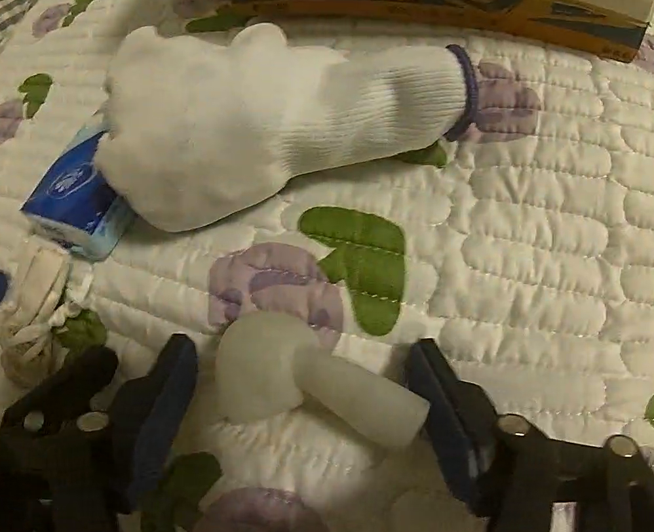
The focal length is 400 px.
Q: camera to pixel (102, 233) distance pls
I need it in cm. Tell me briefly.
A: From the lens, pixel (102, 233) is about 13.2 cm away.
